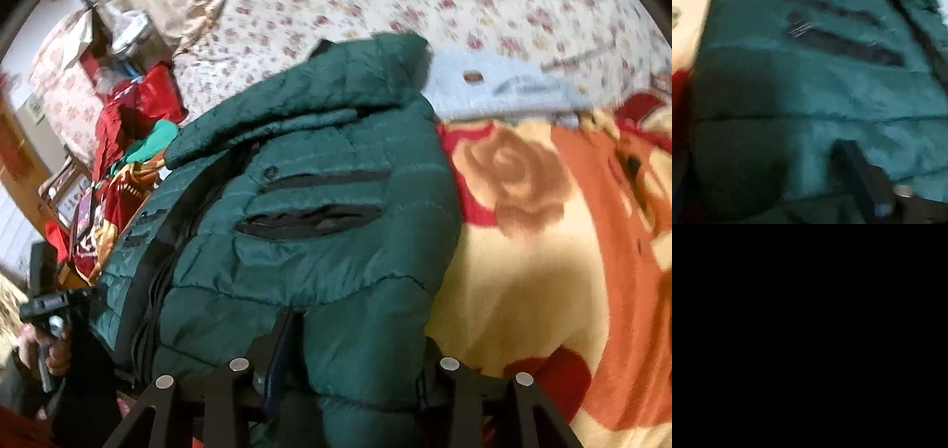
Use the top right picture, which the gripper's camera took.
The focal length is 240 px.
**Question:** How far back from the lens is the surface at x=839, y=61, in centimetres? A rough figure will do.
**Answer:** I'd estimate 14 centimetres.

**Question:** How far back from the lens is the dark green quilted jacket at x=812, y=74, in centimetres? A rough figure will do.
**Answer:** I'd estimate 13 centimetres.

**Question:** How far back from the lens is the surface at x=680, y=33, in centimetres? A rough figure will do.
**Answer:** I'd estimate 13 centimetres.

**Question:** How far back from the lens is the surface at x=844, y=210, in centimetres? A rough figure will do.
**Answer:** I'd estimate 10 centimetres.

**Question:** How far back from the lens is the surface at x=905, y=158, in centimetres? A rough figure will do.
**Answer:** I'd estimate 15 centimetres.

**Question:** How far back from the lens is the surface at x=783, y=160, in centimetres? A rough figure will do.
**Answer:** I'd estimate 10 centimetres.

